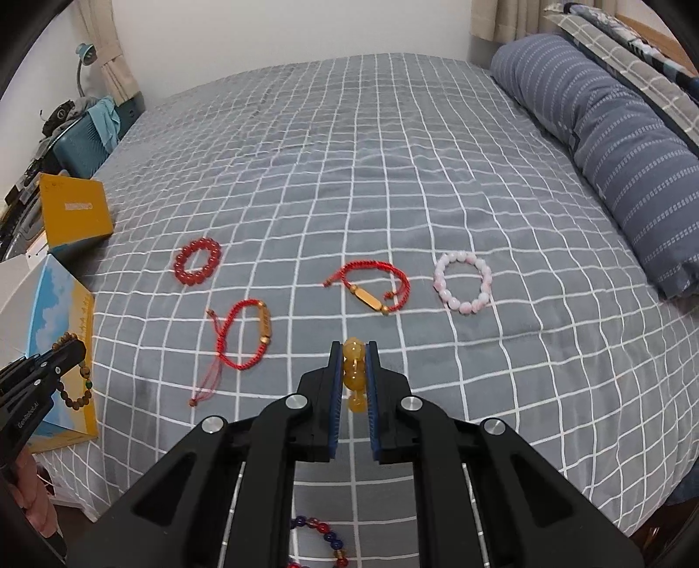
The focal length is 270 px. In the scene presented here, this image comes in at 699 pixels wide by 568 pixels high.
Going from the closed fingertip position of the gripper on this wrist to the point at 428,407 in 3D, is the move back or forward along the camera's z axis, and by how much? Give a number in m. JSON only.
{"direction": "back", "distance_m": 0.060}

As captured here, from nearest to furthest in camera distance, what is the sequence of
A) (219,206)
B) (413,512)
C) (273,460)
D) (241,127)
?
1. (273,460)
2. (413,512)
3. (219,206)
4. (241,127)

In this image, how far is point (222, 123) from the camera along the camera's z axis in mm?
585

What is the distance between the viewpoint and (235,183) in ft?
1.31

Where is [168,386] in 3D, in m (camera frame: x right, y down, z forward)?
(-0.190, 0.103, 0.209)

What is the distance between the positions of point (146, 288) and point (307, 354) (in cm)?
25.0

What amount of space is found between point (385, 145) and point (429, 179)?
0.13 m

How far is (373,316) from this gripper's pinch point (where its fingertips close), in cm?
11.6

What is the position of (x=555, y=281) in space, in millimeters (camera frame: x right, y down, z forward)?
(226, -3, 247)

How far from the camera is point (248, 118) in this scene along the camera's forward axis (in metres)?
0.57

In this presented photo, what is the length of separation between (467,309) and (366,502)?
191 millimetres

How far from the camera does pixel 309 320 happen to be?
244 mm

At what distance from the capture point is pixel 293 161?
0.42m

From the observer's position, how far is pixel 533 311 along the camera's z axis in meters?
0.23

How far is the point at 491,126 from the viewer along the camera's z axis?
0.49m

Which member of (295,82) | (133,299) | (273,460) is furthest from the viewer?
(295,82)

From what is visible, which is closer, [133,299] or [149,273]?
[133,299]

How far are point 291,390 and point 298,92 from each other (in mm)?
782

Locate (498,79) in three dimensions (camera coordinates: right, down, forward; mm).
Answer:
(462, -669, 596)

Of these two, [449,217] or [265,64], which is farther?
[265,64]

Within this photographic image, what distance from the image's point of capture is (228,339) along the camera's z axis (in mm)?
235

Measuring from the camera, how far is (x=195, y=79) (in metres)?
0.73

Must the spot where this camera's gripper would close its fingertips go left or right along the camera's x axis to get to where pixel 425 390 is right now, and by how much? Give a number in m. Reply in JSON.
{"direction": "right", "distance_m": 0.056}

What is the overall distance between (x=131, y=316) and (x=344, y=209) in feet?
1.04

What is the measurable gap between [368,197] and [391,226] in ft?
0.22

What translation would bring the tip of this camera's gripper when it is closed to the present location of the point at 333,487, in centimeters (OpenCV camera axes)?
(-1.9, 12.1, 3.6)

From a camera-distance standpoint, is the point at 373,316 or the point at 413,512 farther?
the point at 373,316
